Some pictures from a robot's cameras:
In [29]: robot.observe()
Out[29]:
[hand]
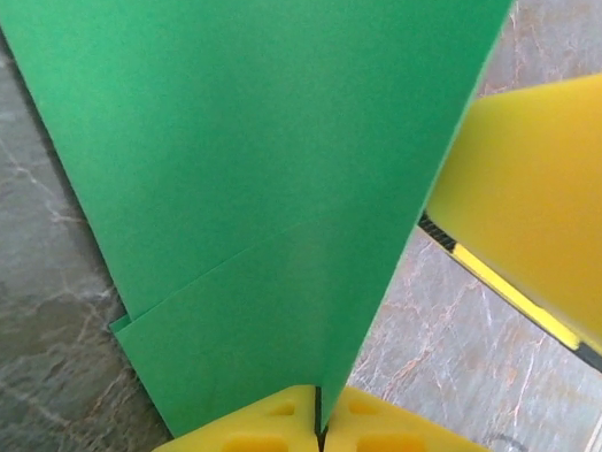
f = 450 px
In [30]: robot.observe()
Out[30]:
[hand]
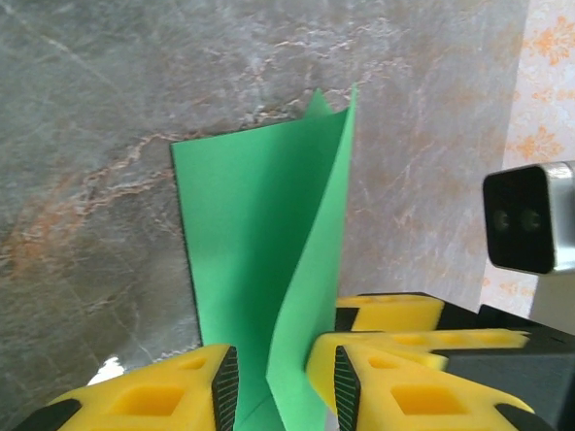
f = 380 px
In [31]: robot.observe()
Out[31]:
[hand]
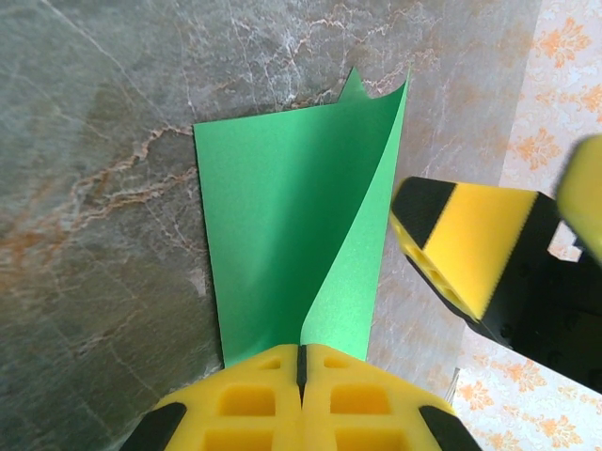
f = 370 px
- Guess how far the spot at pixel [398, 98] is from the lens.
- roughly 11.4 cm
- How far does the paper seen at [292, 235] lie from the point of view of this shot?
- roughly 10.1 cm
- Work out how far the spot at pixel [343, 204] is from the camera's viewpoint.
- roughly 10.4 cm
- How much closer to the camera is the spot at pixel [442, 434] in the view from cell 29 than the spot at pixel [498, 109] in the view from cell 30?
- 35.9 cm
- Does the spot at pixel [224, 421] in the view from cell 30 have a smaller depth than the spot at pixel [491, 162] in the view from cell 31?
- yes
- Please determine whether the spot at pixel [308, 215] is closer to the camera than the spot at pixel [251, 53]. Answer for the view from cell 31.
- no
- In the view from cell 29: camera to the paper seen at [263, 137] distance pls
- roughly 7.3 cm
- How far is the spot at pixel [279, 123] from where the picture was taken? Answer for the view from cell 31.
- roughly 9.3 cm
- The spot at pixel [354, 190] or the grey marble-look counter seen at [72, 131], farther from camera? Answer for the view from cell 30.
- the spot at pixel [354, 190]
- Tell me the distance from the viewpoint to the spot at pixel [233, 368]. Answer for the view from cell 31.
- roughly 7.7 cm
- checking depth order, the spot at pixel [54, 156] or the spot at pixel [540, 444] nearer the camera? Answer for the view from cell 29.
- the spot at pixel [54, 156]
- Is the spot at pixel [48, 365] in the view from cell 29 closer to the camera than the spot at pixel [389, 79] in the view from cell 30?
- yes
